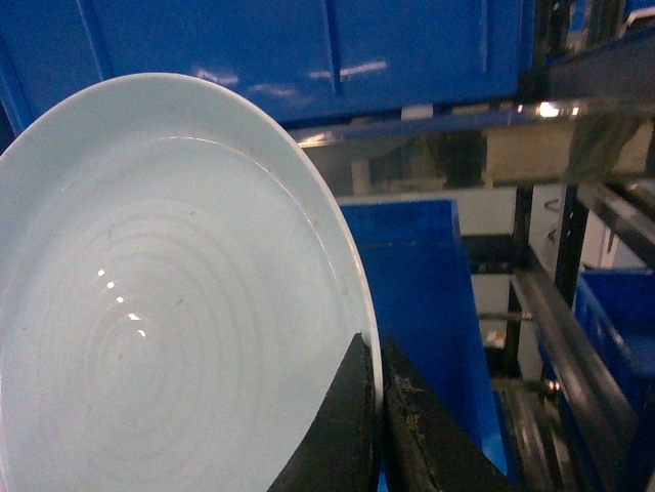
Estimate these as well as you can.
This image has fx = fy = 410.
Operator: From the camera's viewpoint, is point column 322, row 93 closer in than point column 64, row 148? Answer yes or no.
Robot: no
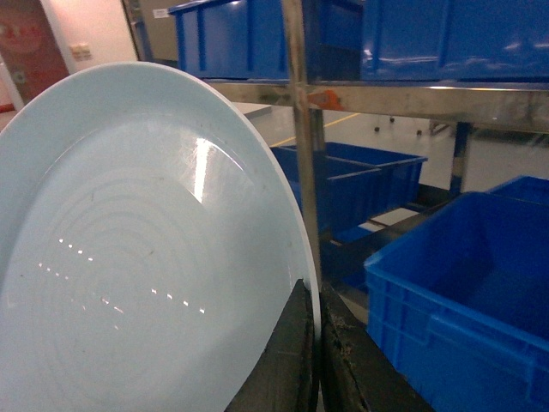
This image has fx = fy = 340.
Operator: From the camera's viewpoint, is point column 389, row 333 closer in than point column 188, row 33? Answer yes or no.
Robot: yes
